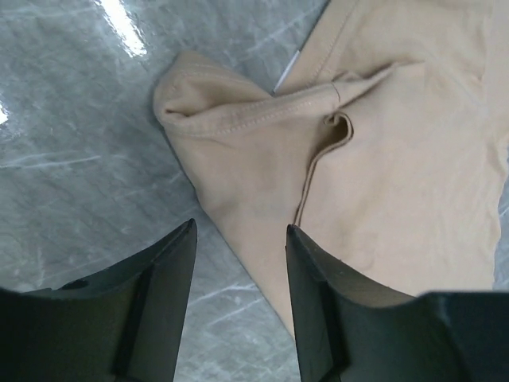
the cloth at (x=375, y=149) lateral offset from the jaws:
Right: 10.9 cm
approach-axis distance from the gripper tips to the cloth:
11.8 cm
